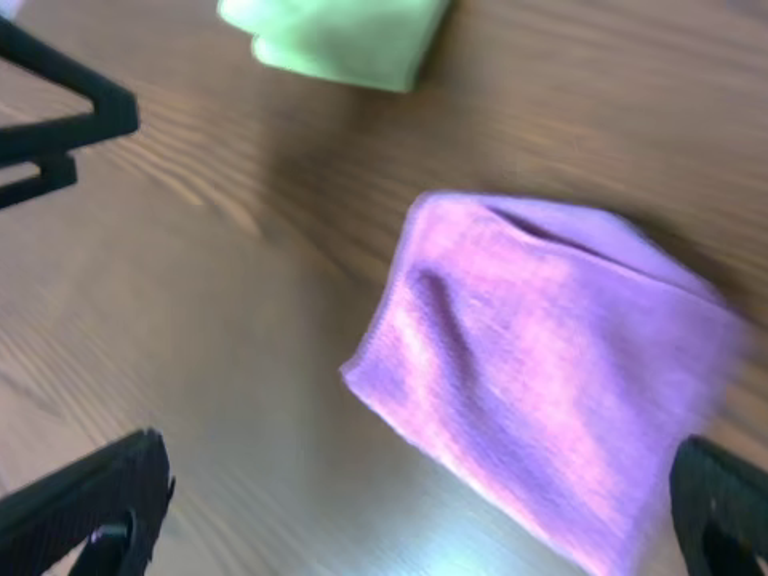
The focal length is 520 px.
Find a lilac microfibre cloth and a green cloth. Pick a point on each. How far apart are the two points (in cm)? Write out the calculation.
Lilac microfibre cloth: at (541, 365), depth: about 22.7 cm
Green cloth: at (343, 40), depth: about 35.0 cm
Offset in the image plane: about 22.6 cm
Depth offset = 35.0 - 22.7 = 12.3 cm
Total distance = sqrt(offset in the image plane^2 + depth offset^2) = sqrt(22.6^2 + 12.3^2) = 25.7 cm
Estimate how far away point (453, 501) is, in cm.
25.8
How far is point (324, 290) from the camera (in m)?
0.33
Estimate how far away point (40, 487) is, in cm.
7.0
